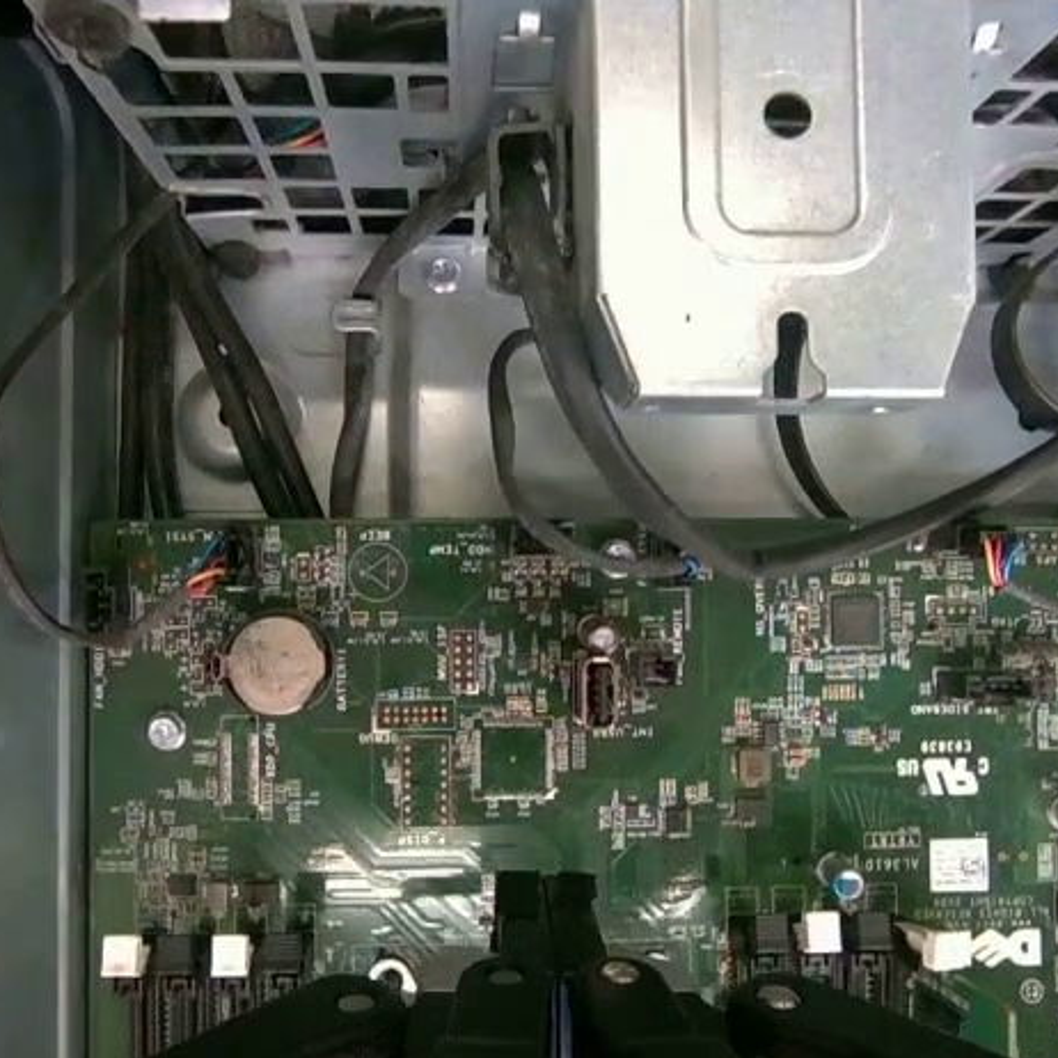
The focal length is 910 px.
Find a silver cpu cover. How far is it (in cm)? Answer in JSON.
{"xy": [777, 147], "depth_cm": 11.3}
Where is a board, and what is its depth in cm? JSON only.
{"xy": [752, 745], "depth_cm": 19.4}
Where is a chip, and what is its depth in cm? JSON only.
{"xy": [853, 608], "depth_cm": 19.5}
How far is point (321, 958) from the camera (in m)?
0.19
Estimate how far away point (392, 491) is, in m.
0.21
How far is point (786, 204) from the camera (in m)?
0.11
